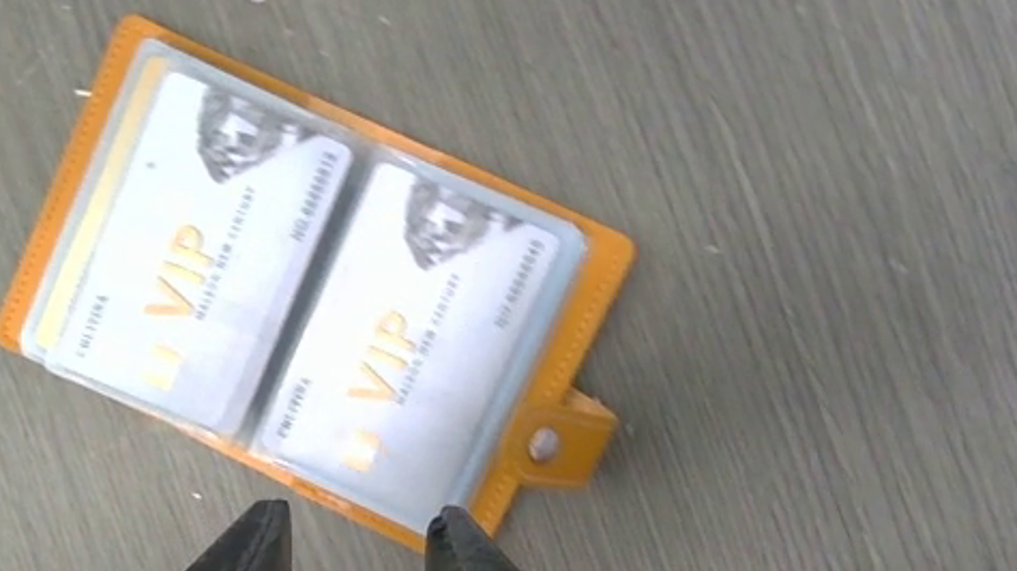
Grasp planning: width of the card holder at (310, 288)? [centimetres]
10.1
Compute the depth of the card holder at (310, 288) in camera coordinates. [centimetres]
25.5
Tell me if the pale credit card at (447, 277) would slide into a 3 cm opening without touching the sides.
No
